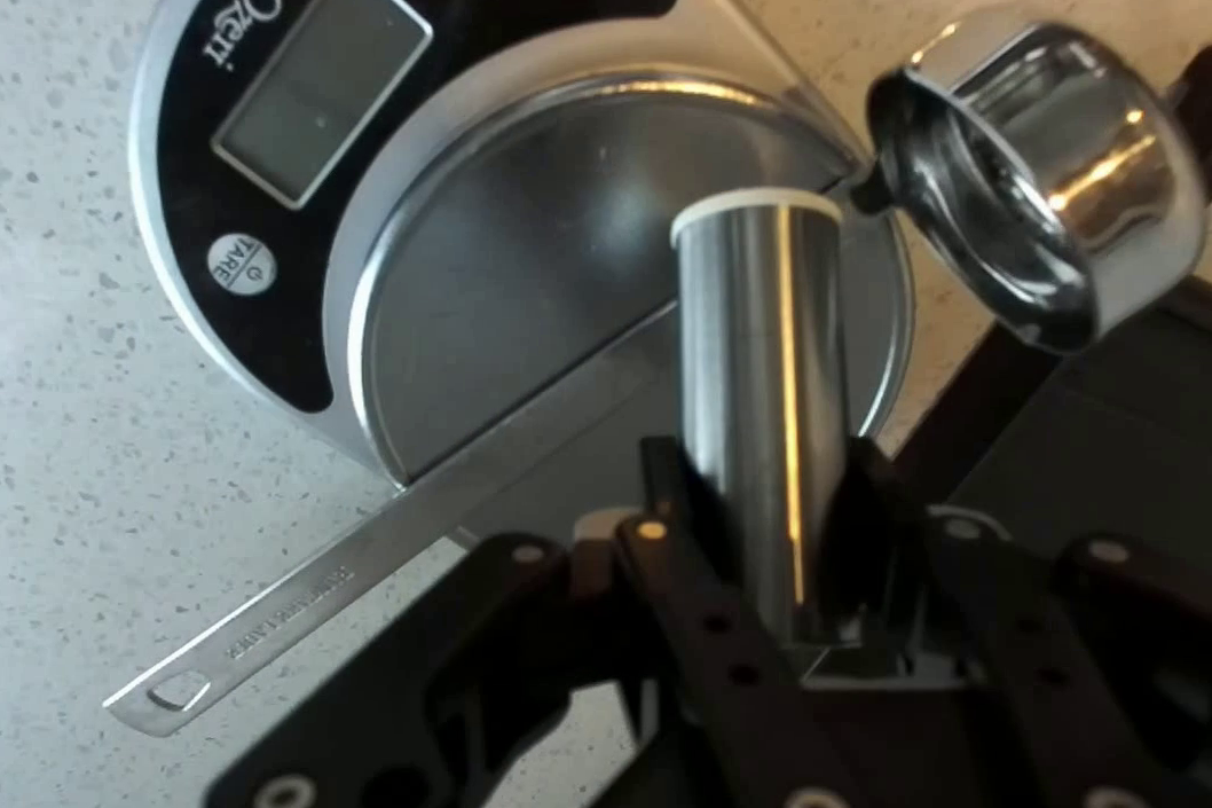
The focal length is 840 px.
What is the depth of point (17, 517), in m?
0.251
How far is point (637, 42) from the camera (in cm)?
18.8
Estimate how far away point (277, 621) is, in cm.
23.2
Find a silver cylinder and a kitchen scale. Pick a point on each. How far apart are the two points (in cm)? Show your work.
Silver cylinder: pixel (763, 422), depth ≈ 15.2 cm
Kitchen scale: pixel (423, 153), depth ≈ 19.0 cm
Offset in the image plane ≈ 9.2 cm
Depth offset = 19.0 - 15.2 = 3.8 cm
Total distance = sqrt(offset in the image plane^2 + depth offset^2) = sqrt(9.2^2 + 3.8^2) = 10.0 cm
